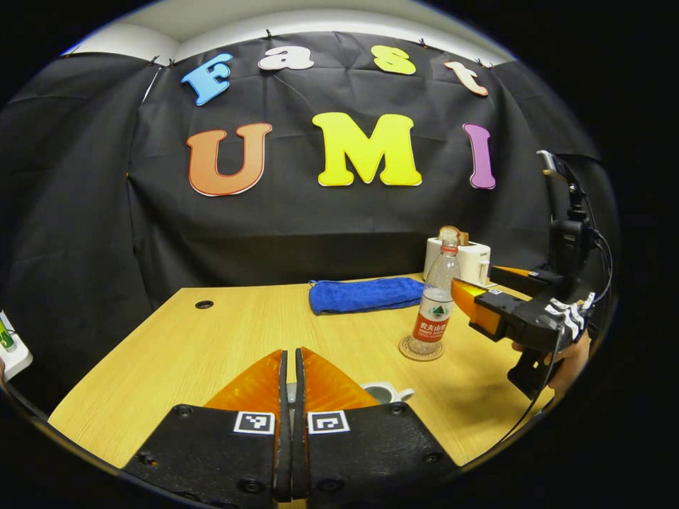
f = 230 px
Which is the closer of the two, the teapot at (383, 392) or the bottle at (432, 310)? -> The teapot
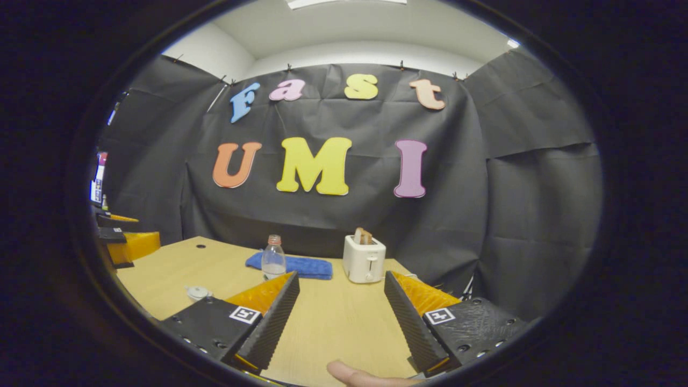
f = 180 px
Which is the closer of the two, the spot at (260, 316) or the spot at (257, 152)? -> The spot at (260, 316)
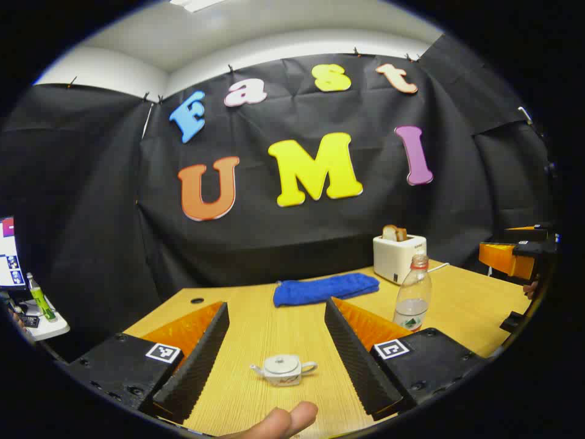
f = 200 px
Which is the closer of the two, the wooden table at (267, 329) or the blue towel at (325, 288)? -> The wooden table
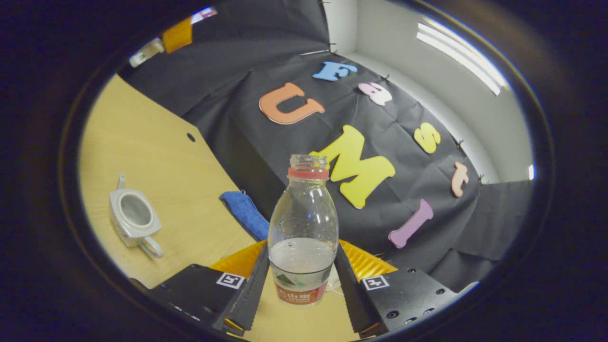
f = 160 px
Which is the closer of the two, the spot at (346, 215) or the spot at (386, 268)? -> The spot at (386, 268)
